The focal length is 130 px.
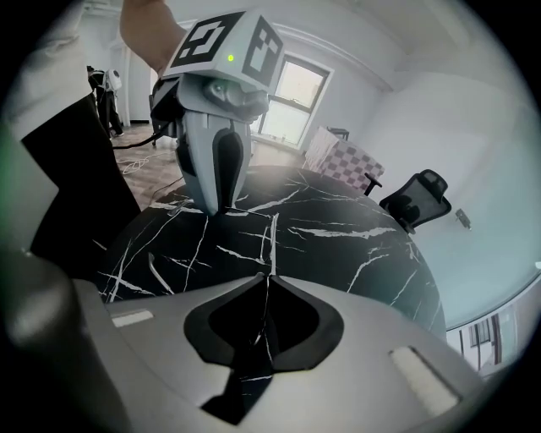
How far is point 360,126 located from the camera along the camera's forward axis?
6.767 ft

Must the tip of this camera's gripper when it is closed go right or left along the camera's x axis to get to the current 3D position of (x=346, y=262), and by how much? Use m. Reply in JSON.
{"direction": "right", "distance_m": 0.130}

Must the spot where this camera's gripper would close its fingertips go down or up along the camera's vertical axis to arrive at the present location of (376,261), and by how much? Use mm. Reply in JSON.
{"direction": "down", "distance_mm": 44}

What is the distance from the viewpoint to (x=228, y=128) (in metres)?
0.113

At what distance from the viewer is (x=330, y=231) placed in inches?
8.53

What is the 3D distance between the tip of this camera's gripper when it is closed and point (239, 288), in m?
0.030

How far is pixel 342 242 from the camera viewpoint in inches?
8.14

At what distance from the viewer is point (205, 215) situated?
0.168 metres

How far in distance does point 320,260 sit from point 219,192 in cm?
16.2

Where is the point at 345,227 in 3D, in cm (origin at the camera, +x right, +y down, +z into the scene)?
(15.6, 2.9, 23.8)

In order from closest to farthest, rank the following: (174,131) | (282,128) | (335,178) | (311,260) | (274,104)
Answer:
(174,131), (311,260), (335,178), (274,104), (282,128)

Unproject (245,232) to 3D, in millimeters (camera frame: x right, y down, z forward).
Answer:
(-34, 26, 169)

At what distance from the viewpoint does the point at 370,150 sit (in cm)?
182.6

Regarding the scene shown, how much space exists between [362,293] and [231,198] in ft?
0.770

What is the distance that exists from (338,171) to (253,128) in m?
2.272

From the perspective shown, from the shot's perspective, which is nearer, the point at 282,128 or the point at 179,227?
the point at 179,227

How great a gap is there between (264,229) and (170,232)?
126 millimetres

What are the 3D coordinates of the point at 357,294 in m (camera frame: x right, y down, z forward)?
(0.128, 0.120, 0.144)

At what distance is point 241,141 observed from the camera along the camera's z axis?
0.457ft

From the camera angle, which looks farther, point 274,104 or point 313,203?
point 274,104

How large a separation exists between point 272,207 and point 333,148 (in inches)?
45.48

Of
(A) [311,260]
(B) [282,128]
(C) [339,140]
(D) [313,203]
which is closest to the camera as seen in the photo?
(A) [311,260]

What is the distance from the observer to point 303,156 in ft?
8.752

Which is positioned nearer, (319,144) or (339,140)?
(339,140)

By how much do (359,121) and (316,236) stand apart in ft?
10.636

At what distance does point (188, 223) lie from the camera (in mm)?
152

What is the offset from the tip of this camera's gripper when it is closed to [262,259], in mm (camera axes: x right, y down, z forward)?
(-2, 4, 43)
